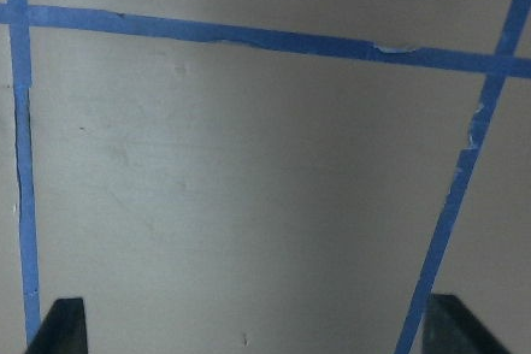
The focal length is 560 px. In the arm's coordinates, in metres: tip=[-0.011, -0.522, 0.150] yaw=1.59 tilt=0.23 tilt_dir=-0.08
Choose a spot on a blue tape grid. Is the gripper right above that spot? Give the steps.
Blue tape grid: at (499, 65)
Where the gripper would land: (246, 123)
Error right in the picture ≈ 0.126 m
Error up in the picture ≈ 0.030 m
Picture right, in the arm's axes = (cos(yaw), sin(yaw)) = (cos(1.59), sin(1.59)) = (-0.019, 1.000)
Picture up, in the arm's axes = (-sin(yaw), cos(yaw)) = (-1.000, -0.019)
Move = error right × picture right + error up × picture up = 0.126 × (-0.019, 1.000) + 0.030 × (-1.000, -0.019) = (-0.032, 0.125) m
Goal = tip + move = (-0.011, -0.522) + (-0.032, 0.125) = (-0.043, -0.397) m
Distance to move = √((-0.032)² + 0.125²) = 0.129 m
Lined up (within 0.02 m)? 0.129 ≥ 0.02, so no
